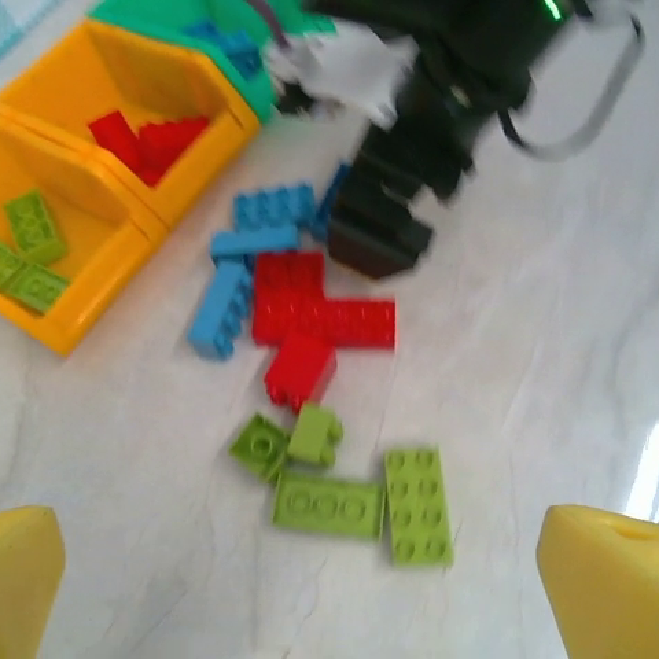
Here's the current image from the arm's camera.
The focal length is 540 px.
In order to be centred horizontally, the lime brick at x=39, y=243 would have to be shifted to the right.
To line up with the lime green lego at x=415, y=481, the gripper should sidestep right.
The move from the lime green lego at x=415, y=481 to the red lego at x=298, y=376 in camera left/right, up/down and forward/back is 66 mm left, 57 mm up and 26 mm forward.
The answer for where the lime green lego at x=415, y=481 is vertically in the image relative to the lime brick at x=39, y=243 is down.
